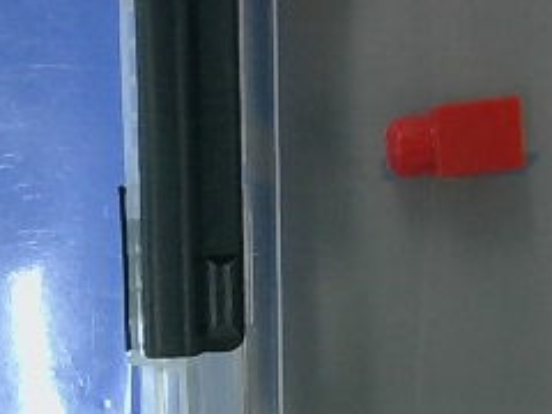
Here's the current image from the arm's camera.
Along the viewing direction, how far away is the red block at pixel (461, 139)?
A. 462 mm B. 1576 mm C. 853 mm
A.
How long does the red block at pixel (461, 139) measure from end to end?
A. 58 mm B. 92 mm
A.
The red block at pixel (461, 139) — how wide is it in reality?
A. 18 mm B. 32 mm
B.
